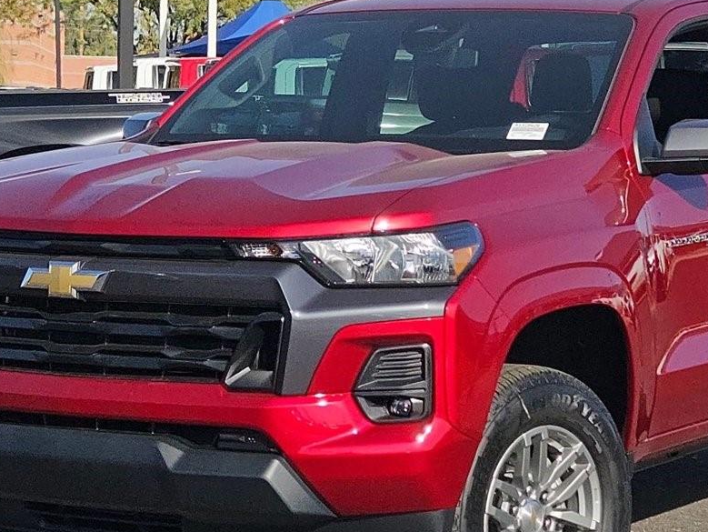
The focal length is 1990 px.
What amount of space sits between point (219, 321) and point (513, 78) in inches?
62.9

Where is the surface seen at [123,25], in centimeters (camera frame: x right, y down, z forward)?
(-197, -205, 1710)

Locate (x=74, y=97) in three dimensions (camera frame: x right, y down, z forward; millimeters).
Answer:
(-1812, -1092, 13029)

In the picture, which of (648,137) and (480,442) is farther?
(648,137)

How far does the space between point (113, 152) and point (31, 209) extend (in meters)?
0.82

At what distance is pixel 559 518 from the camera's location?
5.35 meters

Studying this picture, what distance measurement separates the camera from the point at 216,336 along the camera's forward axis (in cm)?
484

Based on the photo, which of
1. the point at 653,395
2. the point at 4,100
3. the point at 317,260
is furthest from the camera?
the point at 4,100

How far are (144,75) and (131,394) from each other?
30.4m

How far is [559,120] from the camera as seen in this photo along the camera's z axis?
5.84 m

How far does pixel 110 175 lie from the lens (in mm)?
5394

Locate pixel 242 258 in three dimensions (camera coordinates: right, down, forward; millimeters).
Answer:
(-271, -17, 4838)

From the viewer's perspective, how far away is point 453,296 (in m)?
4.88

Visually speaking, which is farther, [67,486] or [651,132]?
[651,132]

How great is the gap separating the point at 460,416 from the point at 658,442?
1184 millimetres

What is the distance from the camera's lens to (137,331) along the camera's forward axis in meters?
4.93

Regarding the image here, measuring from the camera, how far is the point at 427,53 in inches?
248

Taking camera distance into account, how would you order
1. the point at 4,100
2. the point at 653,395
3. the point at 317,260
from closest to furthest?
the point at 317,260 < the point at 653,395 < the point at 4,100

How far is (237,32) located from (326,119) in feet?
65.8

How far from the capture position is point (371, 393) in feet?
15.8

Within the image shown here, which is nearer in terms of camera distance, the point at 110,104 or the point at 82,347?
the point at 82,347

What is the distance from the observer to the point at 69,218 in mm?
5039

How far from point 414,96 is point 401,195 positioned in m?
1.24
